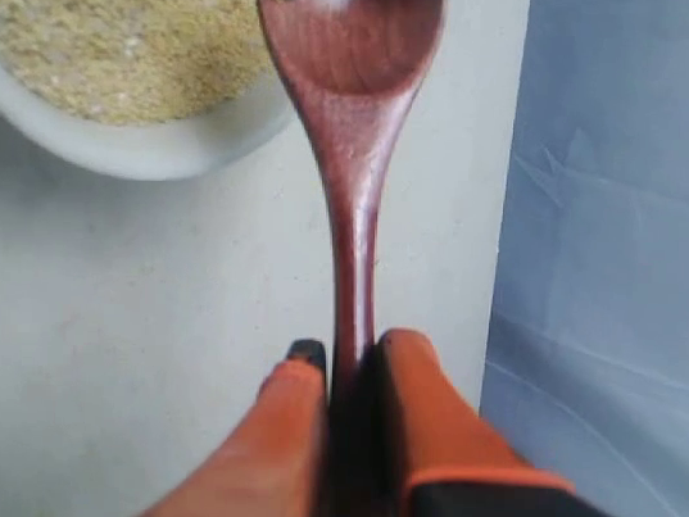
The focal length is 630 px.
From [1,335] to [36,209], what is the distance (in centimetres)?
4.3

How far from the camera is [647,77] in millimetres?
517

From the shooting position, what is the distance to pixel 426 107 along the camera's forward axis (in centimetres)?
36.7

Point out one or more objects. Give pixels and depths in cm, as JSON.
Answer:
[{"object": "small round white ceramic bowl", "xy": [134, 146], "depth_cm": 15.4}]

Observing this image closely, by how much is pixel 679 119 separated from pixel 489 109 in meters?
0.19

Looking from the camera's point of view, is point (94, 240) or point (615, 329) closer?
point (94, 240)

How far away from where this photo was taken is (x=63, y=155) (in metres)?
0.13

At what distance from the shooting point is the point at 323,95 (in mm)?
114

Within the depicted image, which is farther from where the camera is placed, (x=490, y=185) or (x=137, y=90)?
(x=490, y=185)

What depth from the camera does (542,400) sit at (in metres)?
0.80

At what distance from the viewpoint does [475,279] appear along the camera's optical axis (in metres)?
0.55

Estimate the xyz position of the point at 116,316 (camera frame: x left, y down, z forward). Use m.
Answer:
(0.087, 0.022, 0.245)

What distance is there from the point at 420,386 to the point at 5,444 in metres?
0.19

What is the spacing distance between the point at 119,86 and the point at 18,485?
16.7 cm

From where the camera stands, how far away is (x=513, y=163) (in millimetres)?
645

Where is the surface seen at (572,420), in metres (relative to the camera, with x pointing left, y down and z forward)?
(-0.277, 0.195, 0.785)

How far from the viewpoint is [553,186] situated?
63.0 centimetres

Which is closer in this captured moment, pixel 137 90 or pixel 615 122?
pixel 137 90
